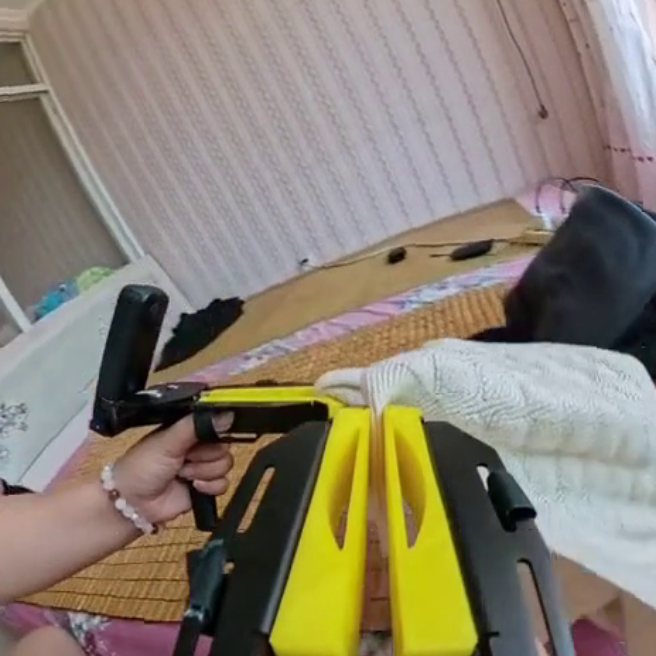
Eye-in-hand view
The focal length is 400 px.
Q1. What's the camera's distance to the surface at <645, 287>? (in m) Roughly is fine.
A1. 0.4 m

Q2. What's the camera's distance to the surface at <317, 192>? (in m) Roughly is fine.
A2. 2.3 m

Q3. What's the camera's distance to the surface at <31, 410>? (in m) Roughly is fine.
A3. 1.5 m

